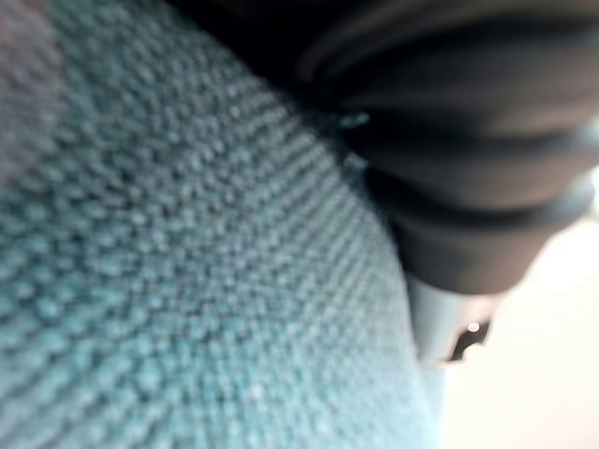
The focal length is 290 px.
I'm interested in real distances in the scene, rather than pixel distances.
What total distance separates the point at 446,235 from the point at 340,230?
0.02 m

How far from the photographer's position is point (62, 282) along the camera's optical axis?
0.123 ft

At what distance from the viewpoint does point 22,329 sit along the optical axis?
0.112 ft

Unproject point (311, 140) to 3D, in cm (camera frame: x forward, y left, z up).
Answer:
(6.8, -0.2, 2.3)

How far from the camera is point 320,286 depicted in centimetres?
8.0

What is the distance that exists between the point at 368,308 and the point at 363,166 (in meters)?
0.04

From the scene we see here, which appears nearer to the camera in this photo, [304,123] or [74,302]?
[74,302]

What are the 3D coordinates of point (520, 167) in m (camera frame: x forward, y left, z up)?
(0.050, -0.037, 0.013)

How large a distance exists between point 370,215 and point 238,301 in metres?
0.04

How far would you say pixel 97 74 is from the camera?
0.154 feet

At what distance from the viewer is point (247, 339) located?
0.162 ft

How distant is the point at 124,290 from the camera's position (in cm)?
4.2

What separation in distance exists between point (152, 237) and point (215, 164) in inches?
0.72

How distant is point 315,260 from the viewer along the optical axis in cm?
7.1

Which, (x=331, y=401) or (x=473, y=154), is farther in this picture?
(x=331, y=401)

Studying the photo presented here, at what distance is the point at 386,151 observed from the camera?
60 millimetres

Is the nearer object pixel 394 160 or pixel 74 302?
pixel 74 302

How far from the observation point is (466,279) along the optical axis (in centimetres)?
7.3

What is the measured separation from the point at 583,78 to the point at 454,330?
0.238ft

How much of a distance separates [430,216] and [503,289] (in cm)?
3.0

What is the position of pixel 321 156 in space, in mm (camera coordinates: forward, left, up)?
(70, -4, 20)
